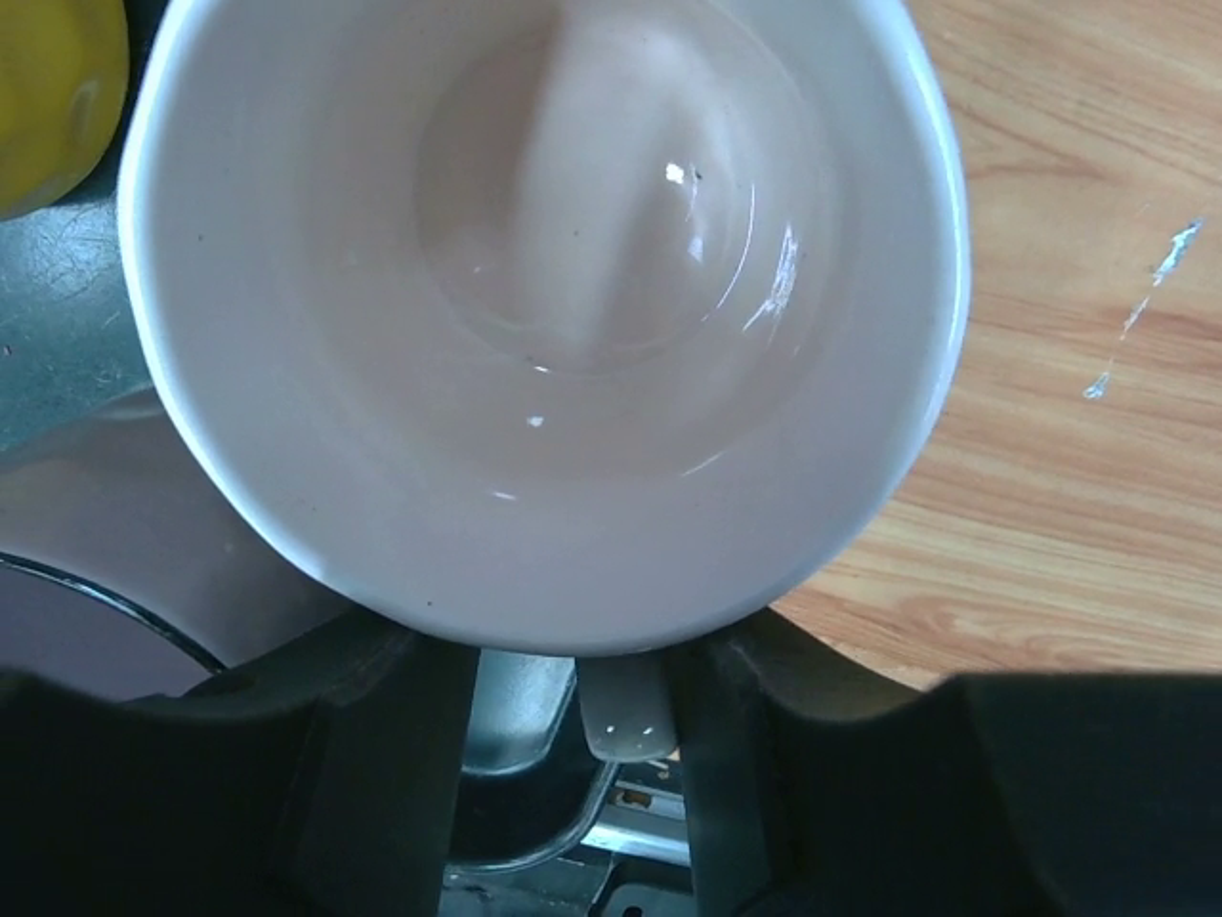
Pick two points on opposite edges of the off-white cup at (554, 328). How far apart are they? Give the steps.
Physical size: about 9.3 cm
Edges: (140, 328), (963, 328)
Size in pixels = 963 - 140 = 823 px
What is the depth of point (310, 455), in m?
0.10
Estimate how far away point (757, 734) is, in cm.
6.5
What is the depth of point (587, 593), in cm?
10.2
